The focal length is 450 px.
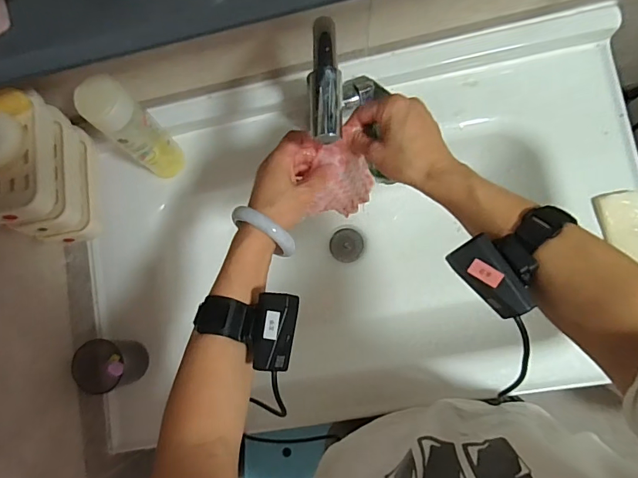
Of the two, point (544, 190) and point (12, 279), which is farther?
point (544, 190)

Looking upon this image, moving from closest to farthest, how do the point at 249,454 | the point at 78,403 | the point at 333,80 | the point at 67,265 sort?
the point at 333,80
the point at 78,403
the point at 67,265
the point at 249,454

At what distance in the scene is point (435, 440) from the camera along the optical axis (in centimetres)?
45.7

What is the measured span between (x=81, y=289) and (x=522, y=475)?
59.3 cm

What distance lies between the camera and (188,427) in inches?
13.66

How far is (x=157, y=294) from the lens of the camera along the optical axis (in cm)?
67.6

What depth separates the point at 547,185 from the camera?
2.238ft

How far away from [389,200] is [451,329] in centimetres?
24.2

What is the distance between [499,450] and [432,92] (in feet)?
1.62

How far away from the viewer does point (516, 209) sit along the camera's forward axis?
1.253 feet

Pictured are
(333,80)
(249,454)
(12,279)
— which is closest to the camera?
(333,80)

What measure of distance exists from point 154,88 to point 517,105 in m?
0.52

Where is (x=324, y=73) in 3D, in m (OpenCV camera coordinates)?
(0.003, -0.151, 0.426)

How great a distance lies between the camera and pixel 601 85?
2.222ft

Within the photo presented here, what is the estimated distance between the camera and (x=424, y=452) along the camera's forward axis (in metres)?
0.43

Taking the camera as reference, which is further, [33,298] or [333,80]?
[33,298]

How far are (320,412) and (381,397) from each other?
4.28 inches

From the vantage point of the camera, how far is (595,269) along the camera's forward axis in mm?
334

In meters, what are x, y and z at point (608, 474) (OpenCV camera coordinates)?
(0.216, 0.178, 0.340)

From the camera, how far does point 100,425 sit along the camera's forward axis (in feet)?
1.95

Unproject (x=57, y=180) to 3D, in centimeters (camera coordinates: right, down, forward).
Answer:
(-30.7, -6.8, 50.7)

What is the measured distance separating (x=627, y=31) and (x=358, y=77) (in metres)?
0.42

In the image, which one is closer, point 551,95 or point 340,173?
point 340,173
